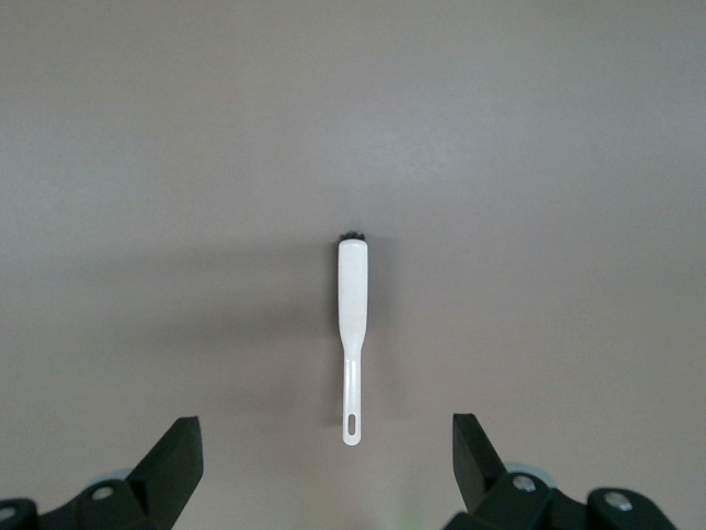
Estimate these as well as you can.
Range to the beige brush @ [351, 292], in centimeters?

57.8 centimeters

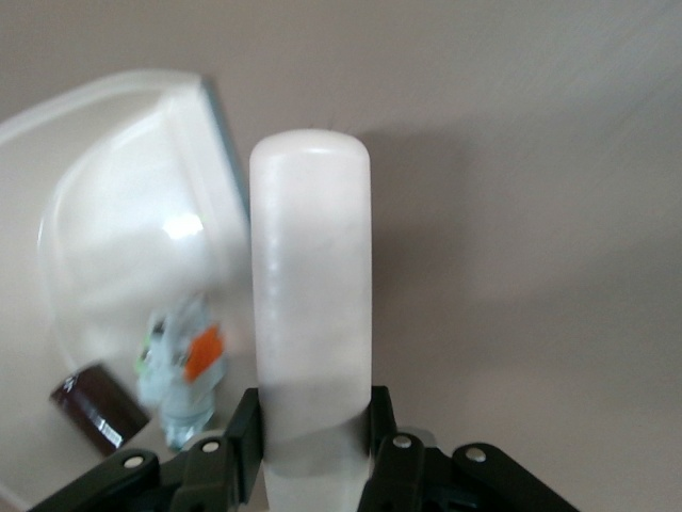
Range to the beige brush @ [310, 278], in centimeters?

13.1 centimeters

